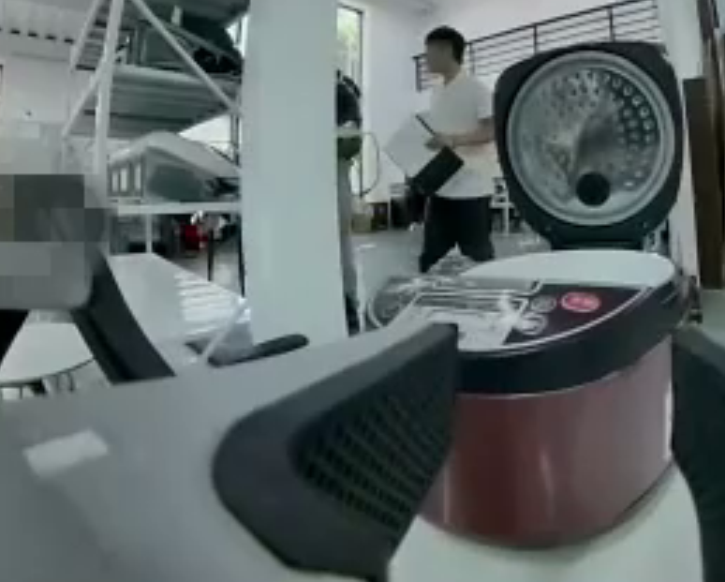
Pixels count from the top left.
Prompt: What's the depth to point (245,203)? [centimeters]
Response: 150.0

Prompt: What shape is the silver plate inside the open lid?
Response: round

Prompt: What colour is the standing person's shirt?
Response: white

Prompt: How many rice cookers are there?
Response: one

